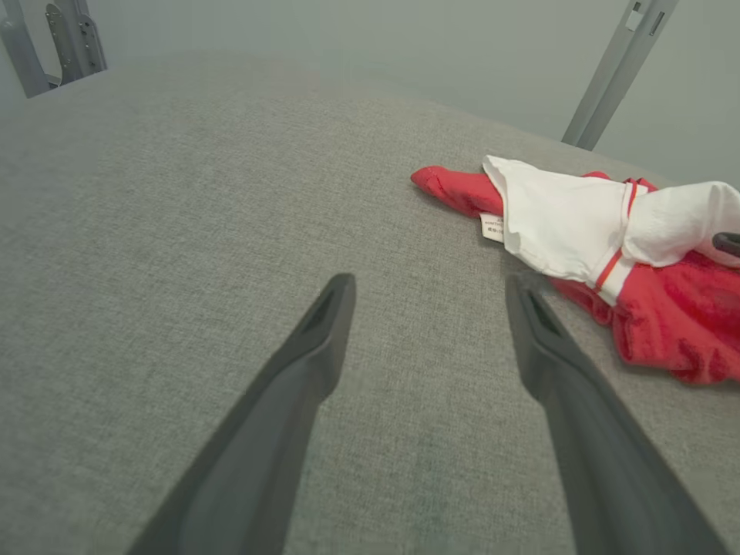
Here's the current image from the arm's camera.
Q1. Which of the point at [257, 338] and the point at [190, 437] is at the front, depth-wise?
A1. the point at [190, 437]

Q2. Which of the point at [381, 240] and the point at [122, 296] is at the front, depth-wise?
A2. the point at [122, 296]

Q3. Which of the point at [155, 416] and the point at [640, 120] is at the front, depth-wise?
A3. the point at [155, 416]

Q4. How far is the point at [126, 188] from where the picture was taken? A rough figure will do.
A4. around 9 inches

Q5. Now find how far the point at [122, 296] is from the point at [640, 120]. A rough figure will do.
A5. around 31 inches

